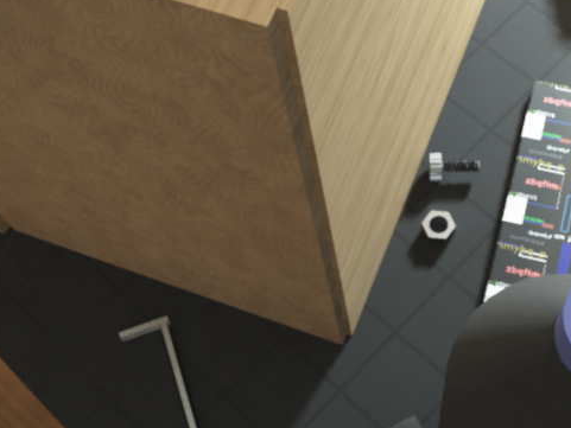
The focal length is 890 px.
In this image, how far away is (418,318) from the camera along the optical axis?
56.2cm

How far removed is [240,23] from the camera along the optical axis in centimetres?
27.3

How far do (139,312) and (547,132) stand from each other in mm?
296

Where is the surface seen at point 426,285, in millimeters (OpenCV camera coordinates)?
(91, 46, 570)

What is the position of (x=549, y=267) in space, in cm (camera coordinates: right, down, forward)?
(16.6, 3.4, 55.2)

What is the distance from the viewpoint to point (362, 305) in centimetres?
56.5

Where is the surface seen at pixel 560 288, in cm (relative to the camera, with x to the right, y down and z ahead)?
(9.0, 2.4, 28.6)

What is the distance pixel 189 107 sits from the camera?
340 millimetres

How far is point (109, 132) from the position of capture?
15.55 inches

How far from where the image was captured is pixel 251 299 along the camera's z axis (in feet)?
1.800

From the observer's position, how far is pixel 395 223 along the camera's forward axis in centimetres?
59.0

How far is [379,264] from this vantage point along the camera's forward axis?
1.895 ft

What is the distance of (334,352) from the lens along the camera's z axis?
559mm
